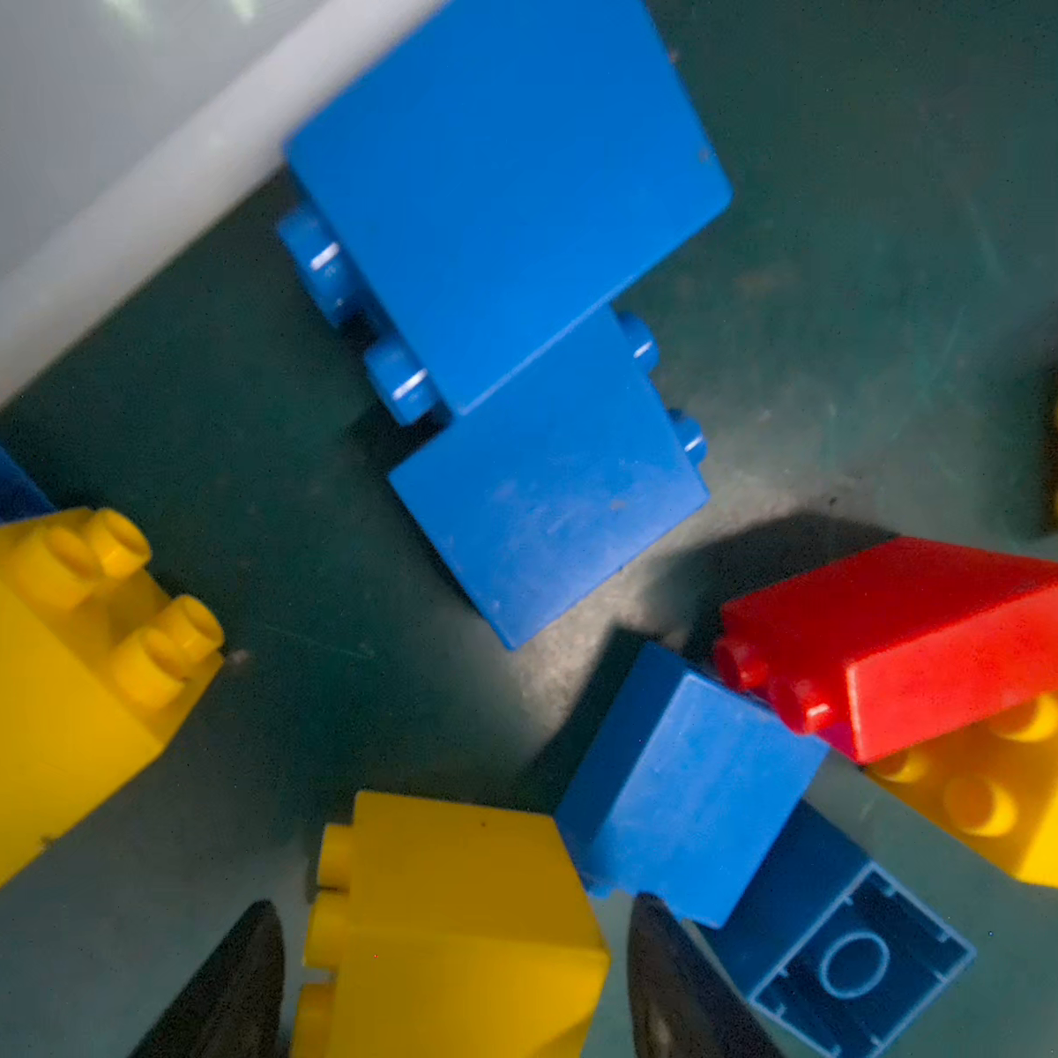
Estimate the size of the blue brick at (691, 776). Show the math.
Physical size ≈ 3.7 cm
Edges: (628, 891), (737, 695)
Size in the image = √((737 - 628)² + (891 - 695)²) = 224 px
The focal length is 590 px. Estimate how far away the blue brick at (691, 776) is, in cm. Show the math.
Depth = focal length × physical size / size in the image = 590 × 3.7 / 224 = 9.7 cm
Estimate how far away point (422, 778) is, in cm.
11.2
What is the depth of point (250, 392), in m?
0.094
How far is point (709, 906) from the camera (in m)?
0.107
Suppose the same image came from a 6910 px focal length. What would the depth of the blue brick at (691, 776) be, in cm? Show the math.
Depth = focal length × physical size / size in the image = 6910 × 3.7 / 224 = 114.1 cm
